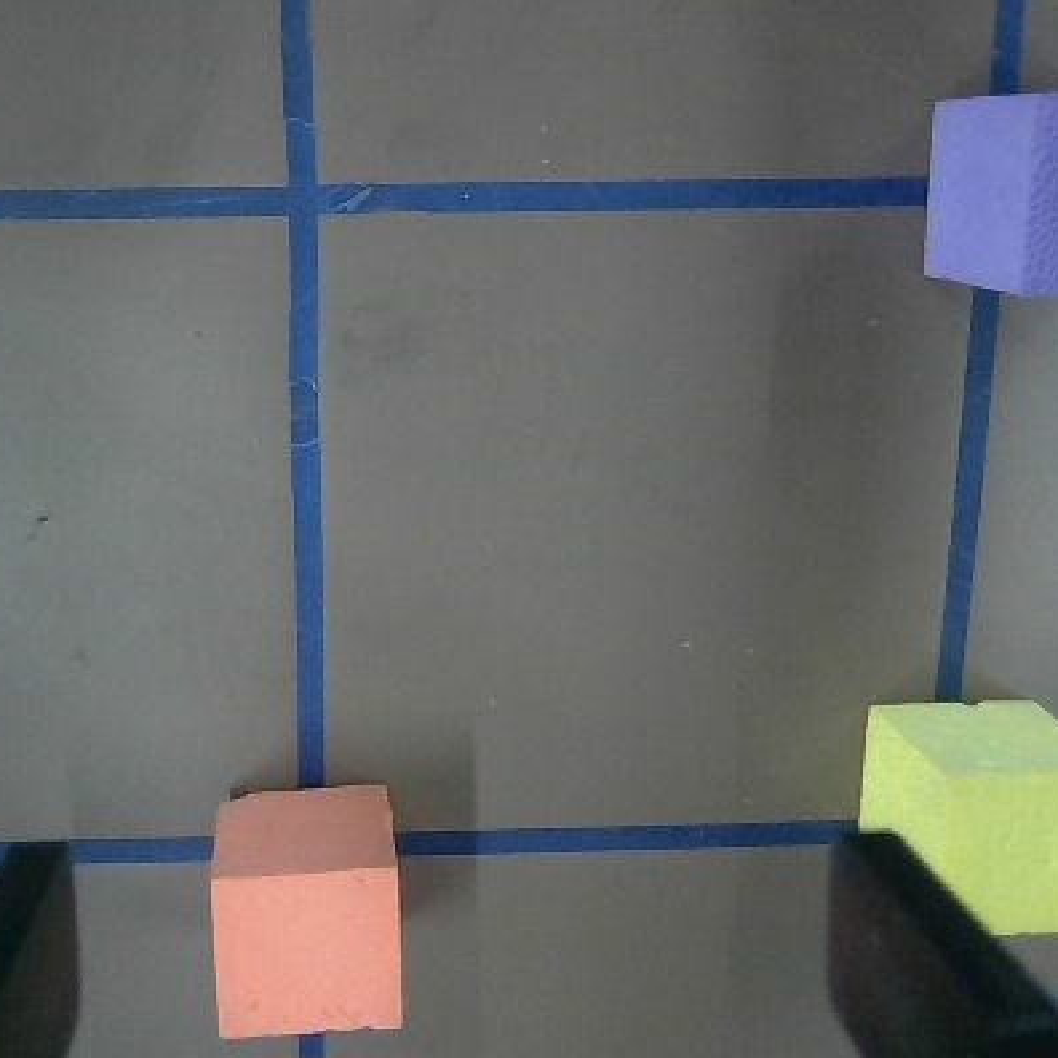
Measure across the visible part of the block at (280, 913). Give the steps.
Real span ≈ 6.1 cm
Edges: (212, 918), (398, 905)
Span in pixels = sqrt((398 - 212)^2 + (918 - 905)^2) = 186 px
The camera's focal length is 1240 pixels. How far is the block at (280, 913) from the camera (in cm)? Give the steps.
Distance = focal length * real span / span in pixels = 1240 * 6.1 / 186 = 40.7 cm
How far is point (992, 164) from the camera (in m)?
0.381
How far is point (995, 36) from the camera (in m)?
0.412
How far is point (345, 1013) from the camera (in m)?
0.409
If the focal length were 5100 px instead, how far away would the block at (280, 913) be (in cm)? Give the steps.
Distance = focal length * real span / span in pixels = 5100 * 6.1 / 186 = 167.3 cm
